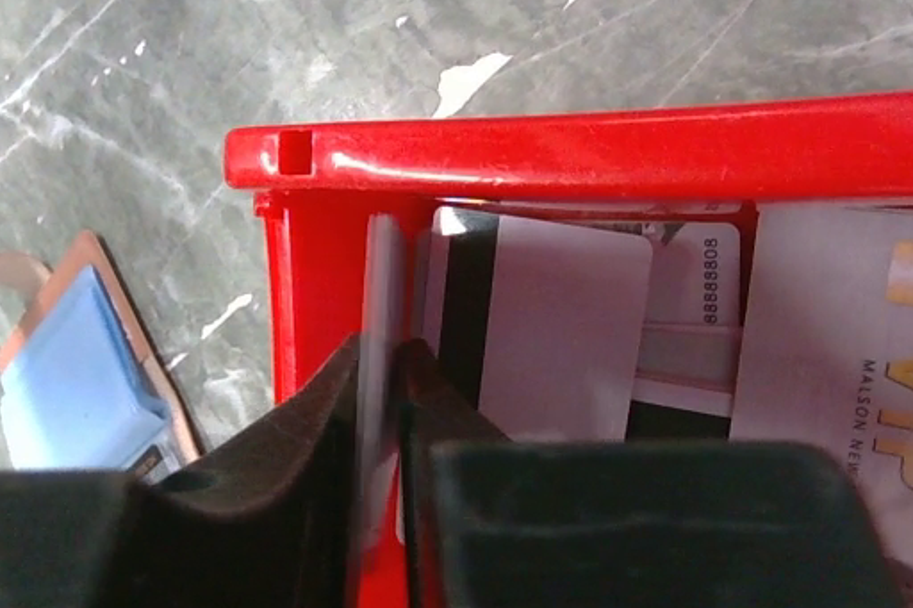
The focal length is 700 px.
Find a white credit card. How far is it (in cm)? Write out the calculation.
Location: (532, 302)
Edge pixels: (423, 314), (638, 344)
Apparent size = sqrt((638 - 423)^2 + (344 - 314)^2) = 217 px
Real size ≈ 4.9 cm
Depth = focal length * real size / apparent size = 700 * 4.9 / 217 = 15.8 cm
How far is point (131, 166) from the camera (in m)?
0.260
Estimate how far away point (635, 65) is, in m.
0.155
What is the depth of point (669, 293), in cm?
14.3
